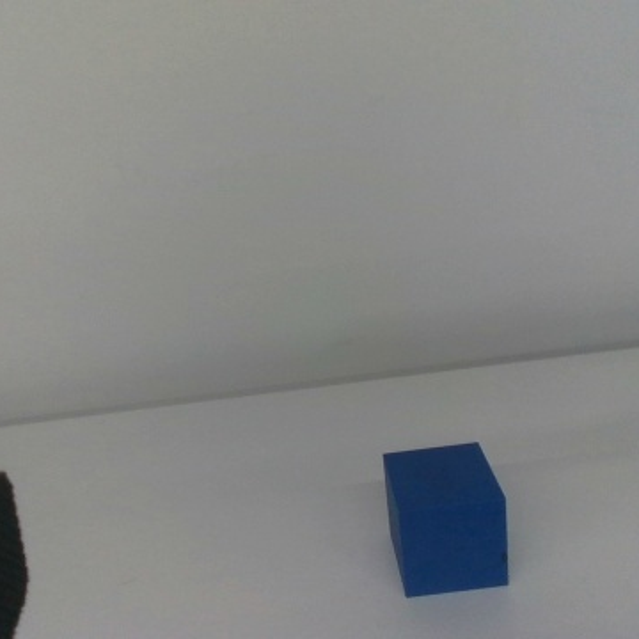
- Q: lateral offset of the blue cube located at (446, 494) from the end effector's fingertips.
- 63 millimeters to the right.
- How far ahead along the tool axis is the blue cube located at (446, 494) from the TCP?
- About 218 millimeters.
